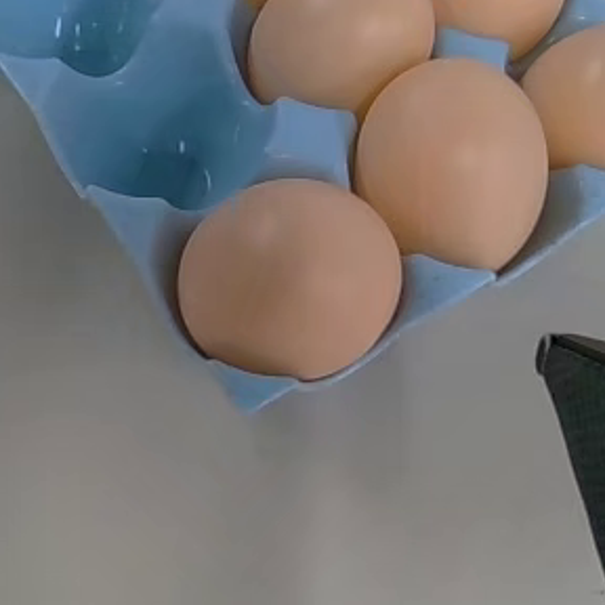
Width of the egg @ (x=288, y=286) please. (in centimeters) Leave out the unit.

4.0

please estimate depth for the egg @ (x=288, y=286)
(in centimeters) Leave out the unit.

14.4

